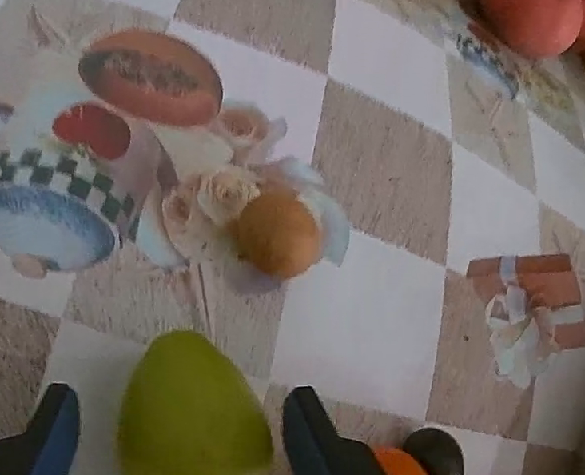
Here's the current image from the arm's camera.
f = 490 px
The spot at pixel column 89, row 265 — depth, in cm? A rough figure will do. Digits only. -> 13
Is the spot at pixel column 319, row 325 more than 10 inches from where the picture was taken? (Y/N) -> N
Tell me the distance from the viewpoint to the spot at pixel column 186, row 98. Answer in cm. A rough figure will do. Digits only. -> 17
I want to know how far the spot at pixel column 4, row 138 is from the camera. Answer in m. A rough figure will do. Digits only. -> 0.13
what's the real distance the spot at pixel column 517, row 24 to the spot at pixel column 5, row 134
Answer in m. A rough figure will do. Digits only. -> 0.28
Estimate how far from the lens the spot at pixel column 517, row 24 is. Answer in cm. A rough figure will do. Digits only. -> 26
